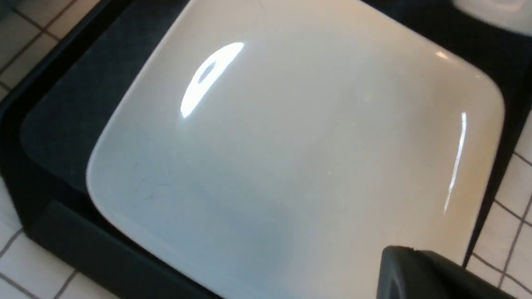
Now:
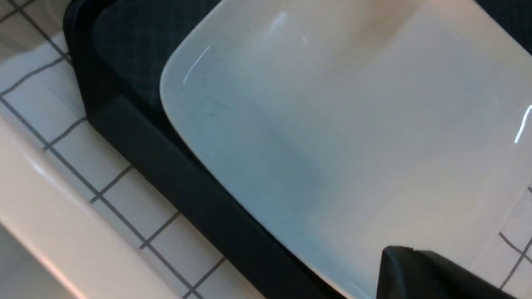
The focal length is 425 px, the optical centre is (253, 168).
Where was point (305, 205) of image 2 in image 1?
[271, 270]
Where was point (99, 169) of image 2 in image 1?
[45, 280]
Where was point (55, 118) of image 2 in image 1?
out of view
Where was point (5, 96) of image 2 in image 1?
out of view
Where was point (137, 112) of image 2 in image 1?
[72, 214]
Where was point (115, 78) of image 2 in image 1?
[48, 180]
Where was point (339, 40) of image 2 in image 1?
[275, 92]
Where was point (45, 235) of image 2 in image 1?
out of view
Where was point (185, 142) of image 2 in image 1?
[128, 235]
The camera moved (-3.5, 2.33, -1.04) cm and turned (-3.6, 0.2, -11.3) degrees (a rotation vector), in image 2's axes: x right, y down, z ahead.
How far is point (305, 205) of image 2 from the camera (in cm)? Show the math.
Same point in image 1: (271, 270)
Lens distortion: small
Corrected for the turn = (271, 270) rotated by (3.6, -0.2, 11.3) degrees = (252, 244)
Disparity in x = 252 - 305 = -53 px
Pixels from centre = 252 - 253 = -1 px
Depth = (focal length · move right - pixels from centre · move ahead) / disparity = (425 · (-3.5) - (-1) · (-1.04)) / (-53) = (-1487.5 - 1.04) / (-53) = -1488.54 / (-53) = 28.1 cm
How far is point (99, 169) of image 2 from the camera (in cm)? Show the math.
Same point in image 1: (45, 280)
Lens distortion: small
Corrected for the turn = (45, 280) rotated by (3.6, -0.2, 11.3) degrees = (30, 210)
Disparity in x = 30 - 99 = -69 px
Pixels from centre = 30 - 253 = -223 px
Depth = (focal length · move right - pixels from centre · move ahead) / disparity = (425 · (-3.5) - (-223) · (-1.04)) / (-69) = (-1487.5 - 231.92) / (-69) = -1719.42 / (-69) = 24.9 cm
